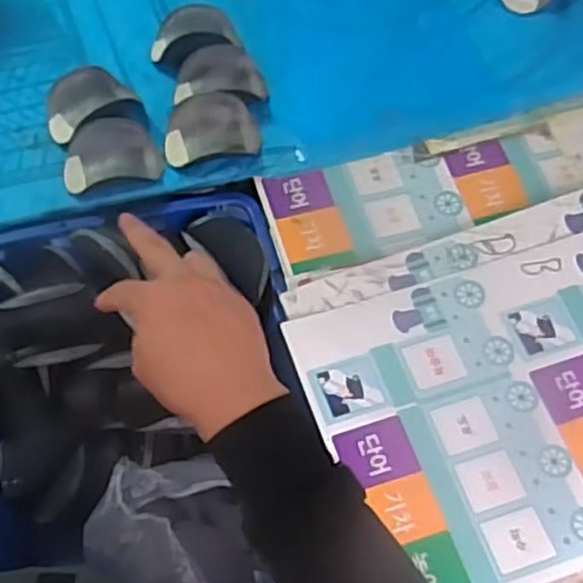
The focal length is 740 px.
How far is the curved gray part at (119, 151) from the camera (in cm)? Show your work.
Opposite edges: (63, 163), (163, 163)
Actual span ~ 14.1 cm
Apparent span = 163 - 63 = 100 px
Depth = focal length * actual span / apparent span = 740 * 14.1 / 100 = 104.3 cm
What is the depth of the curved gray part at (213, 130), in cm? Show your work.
Opposite edges: (164, 135), (261, 135)
Actual span ~ 13.6 cm
Apparent span = 261 - 164 = 97 px
Depth = focal length * actual span / apparent span = 740 * 13.6 / 97 = 103.8 cm
